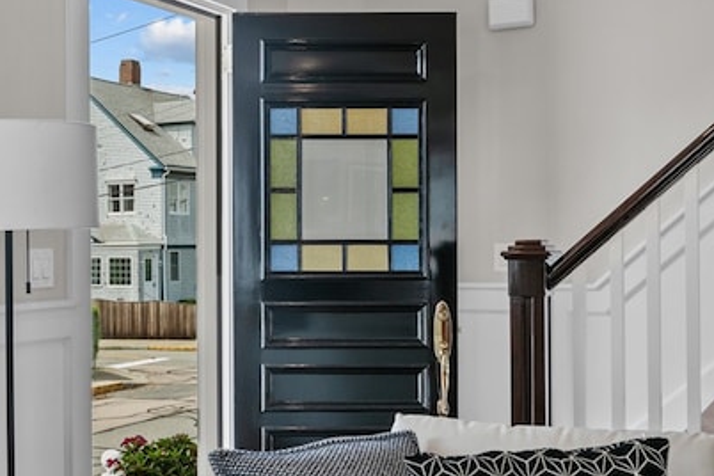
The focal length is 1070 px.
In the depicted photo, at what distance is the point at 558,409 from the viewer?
4.39 m

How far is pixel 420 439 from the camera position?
2.30 meters

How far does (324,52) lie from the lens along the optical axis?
13.3 feet

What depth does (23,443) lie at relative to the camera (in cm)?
309

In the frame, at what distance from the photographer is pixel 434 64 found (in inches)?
160

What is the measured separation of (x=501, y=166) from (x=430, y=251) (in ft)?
1.99

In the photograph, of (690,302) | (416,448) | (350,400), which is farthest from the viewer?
(350,400)

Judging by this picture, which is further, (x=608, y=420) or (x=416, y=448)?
(x=608, y=420)

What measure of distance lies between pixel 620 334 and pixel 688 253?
29 centimetres

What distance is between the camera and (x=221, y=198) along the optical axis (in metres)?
4.28

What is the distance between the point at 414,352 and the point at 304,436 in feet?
1.71

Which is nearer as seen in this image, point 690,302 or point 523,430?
point 523,430

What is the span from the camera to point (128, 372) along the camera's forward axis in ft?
14.9

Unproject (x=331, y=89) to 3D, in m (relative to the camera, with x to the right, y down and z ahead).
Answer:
(-0.10, -0.56, 4.05)

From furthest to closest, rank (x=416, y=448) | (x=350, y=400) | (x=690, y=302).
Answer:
(x=350, y=400), (x=690, y=302), (x=416, y=448)

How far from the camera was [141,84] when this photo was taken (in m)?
4.31

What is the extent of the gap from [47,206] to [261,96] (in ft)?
5.31

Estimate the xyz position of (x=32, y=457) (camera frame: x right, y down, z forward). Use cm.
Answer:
(-96, 65, 312)

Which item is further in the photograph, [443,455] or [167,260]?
[167,260]

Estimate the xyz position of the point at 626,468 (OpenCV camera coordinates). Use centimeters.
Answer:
(50, 43, 205)

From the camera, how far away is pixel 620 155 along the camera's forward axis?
14.0ft

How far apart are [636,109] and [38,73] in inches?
91.4

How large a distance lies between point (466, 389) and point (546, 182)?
92 cm
